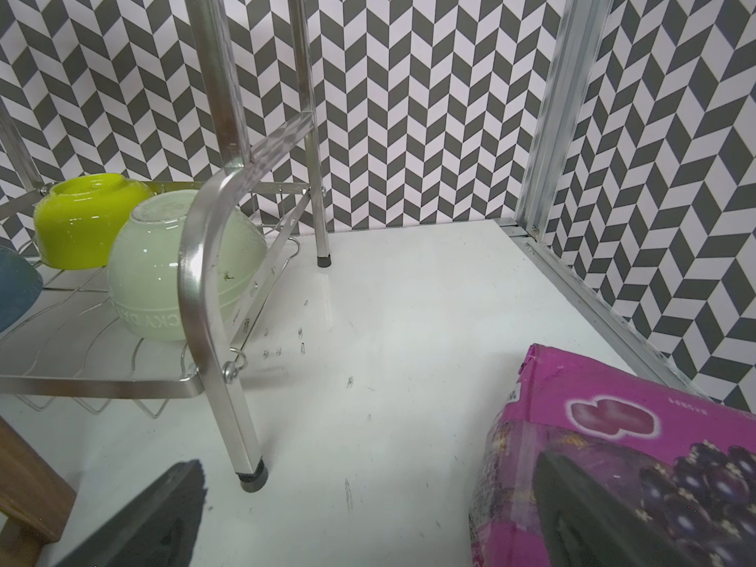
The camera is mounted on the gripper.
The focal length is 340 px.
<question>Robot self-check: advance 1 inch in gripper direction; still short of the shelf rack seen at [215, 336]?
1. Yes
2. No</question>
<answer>1</answer>
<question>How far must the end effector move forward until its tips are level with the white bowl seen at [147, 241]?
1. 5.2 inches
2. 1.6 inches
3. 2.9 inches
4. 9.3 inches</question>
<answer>1</answer>
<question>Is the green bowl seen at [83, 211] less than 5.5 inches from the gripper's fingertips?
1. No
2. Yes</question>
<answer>1</answer>
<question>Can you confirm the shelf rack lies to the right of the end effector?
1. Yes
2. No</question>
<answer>2</answer>
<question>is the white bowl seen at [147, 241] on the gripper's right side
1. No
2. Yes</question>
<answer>1</answer>
